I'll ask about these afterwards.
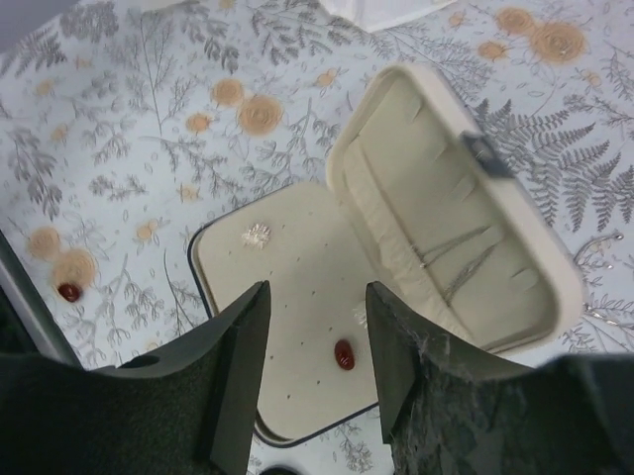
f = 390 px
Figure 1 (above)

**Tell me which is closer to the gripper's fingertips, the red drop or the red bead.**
The red drop.

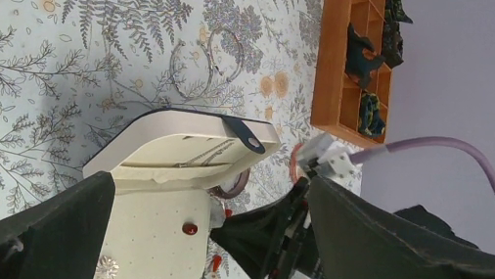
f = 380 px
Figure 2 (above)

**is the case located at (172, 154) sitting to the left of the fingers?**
Yep.

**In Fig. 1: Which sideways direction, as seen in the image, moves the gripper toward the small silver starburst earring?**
Left.

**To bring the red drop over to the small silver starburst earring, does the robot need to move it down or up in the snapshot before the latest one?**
Up.

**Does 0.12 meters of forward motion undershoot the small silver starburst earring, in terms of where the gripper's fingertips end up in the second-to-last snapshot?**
Nope.

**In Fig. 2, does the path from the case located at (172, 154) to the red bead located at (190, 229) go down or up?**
Down.

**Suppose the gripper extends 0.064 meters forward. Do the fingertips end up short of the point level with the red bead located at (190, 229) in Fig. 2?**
Yep.

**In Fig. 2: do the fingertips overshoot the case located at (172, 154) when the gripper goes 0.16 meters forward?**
Yep.

